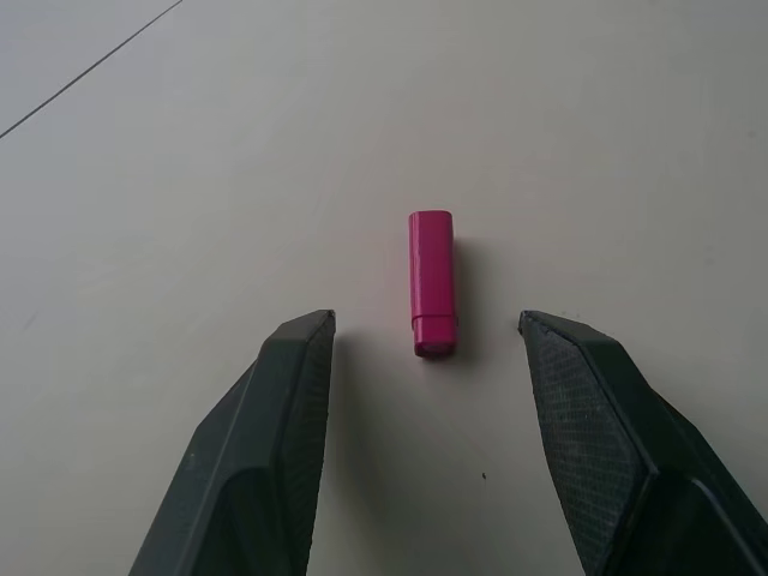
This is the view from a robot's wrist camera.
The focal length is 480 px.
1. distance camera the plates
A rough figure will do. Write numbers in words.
Not in this picture
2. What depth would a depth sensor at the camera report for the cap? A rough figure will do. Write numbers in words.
Ten centimetres
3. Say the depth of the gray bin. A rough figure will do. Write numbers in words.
Not found
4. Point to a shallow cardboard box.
Shallow cardboard box not found
